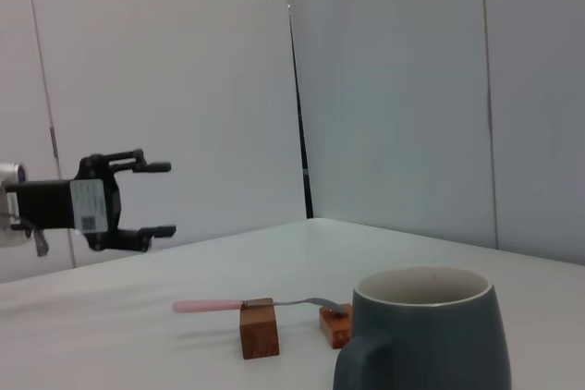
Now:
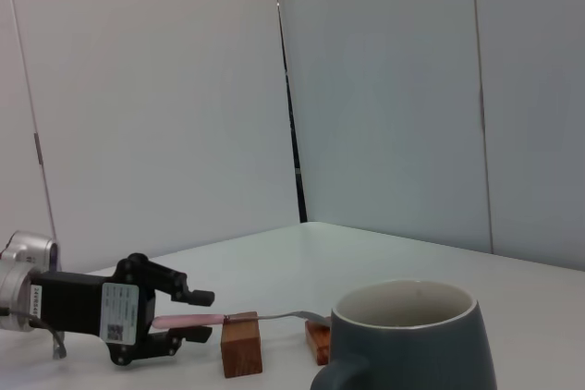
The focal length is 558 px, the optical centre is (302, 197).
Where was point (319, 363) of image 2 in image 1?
[334, 347]
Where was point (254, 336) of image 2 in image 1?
[271, 320]
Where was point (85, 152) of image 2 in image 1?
[99, 146]
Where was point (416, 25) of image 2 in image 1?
[426, 26]
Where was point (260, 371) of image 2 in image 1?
[277, 353]
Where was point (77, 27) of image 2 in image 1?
[93, 23]
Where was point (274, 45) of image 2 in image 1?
[284, 44]
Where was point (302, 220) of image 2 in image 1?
[309, 216]
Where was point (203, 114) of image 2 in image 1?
[214, 110]
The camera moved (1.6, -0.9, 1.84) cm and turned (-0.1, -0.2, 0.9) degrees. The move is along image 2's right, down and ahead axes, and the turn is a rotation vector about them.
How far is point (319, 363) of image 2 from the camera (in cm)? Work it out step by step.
In image 1: (334, 347)
Lens distortion: small
With the camera's turn undone = (334, 347) rotated by (0.1, 0.2, -0.9) degrees = (338, 345)
Parallax in x = 338 - 319 = 19 px
Pixels from centre = 338 - 302 = 36 px
Depth = (focal length · move right - pixels from centre · move ahead) / parallax = (558 · 1.6 - 36 · 1.84) / 19 = (892.8 - 66.24) / 19 = 826.56 / 19 = 43.5 cm
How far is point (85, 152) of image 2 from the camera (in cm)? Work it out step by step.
In image 1: (99, 146)
Lens distortion: small
With the camera's turn undone = (99, 146) rotated by (0.1, 0.2, -0.9) degrees = (100, 148)
Parallax in x = 100 - 85 = 15 px
Pixels from centre = 100 - 302 = -202 px
Depth = (focal length · move right - pixels from centre · move ahead) / parallax = (558 · 1.6 - (-202) · 1.84) / 15 = (892.8 - (-371.68)) / 15 = 1264.48 / 15 = 84.3 cm
